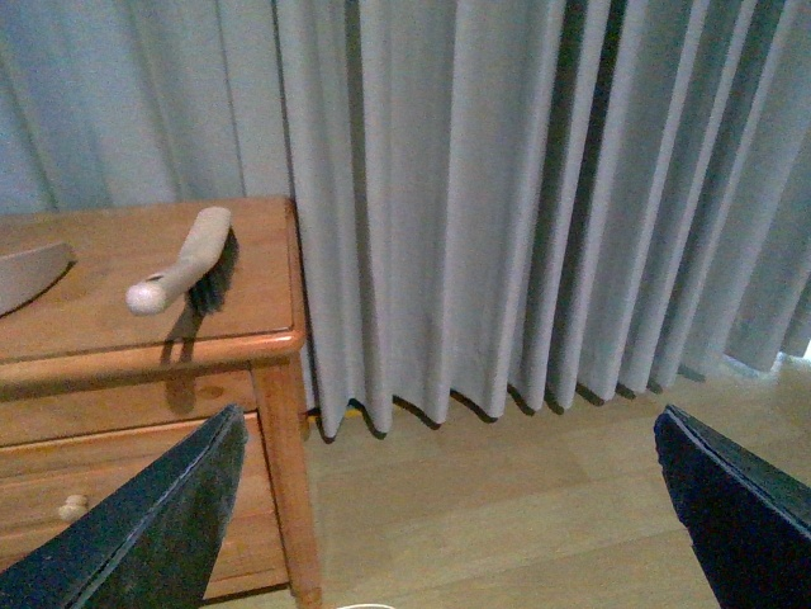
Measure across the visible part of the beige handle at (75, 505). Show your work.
Physical size: about 3.2 cm
Opposite edges: (62, 519), (85, 496)
Size in pixels = sqrt((85 - 62)^2 + (519 - 496)^2) = 33 px
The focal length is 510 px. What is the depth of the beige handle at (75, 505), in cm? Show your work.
Distance from the camera = focal length * physical size / size in pixels = 510 * 3.2 / 33 = 49.5 cm
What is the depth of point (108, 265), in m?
0.578
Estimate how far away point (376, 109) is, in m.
0.713
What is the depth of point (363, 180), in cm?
77.3
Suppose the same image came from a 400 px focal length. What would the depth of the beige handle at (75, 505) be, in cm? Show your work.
Distance from the camera = focal length * physical size / size in pixels = 400 * 3.2 / 33 = 38.8 cm
